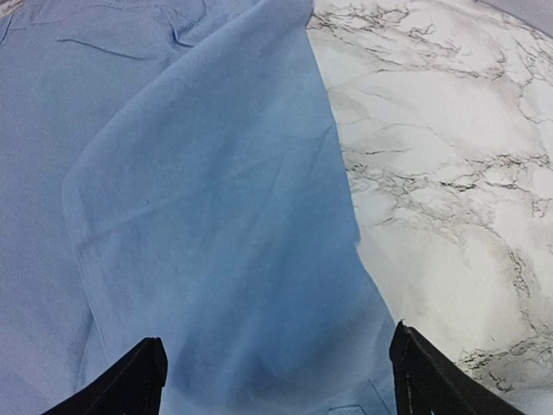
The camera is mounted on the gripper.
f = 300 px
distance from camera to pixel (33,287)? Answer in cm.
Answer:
18.3
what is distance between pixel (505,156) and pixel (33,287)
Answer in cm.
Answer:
38.7
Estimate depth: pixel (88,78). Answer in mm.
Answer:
219
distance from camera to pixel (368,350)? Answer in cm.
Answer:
15.9
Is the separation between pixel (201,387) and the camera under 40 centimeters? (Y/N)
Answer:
Y
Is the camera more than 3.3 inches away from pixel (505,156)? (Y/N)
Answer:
Y
